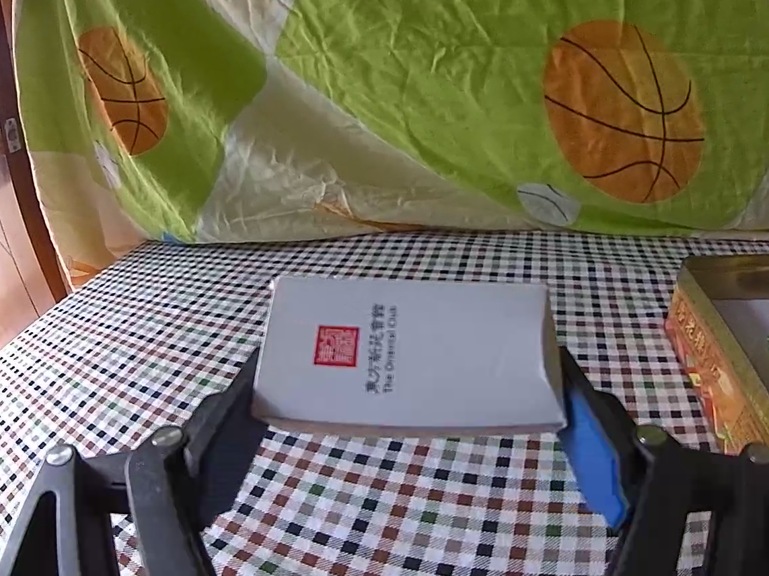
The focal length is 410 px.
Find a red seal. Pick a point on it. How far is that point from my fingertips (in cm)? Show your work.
Where the fingertips would meet: pixel (408, 352), depth ≈ 13.1 cm
Red seal: pixel (336, 346), depth ≈ 9.9 cm
Forward = object depth − fingertip depth = 9.9 − 13.1 = -3.2 cm
Right of the fingertips ≈ -1.8 cm
Down from the fingertips ≈ -1.0 cm
Straight-line distance = √(forward² + right² + down²) = √((-3.2)² + (-1.8)² + (-1.0)²) = 3.8 cm
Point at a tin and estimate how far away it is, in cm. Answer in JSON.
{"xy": [710, 377], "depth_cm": 17.6}
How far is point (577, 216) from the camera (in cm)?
38.2
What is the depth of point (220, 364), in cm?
26.3
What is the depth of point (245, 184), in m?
0.40
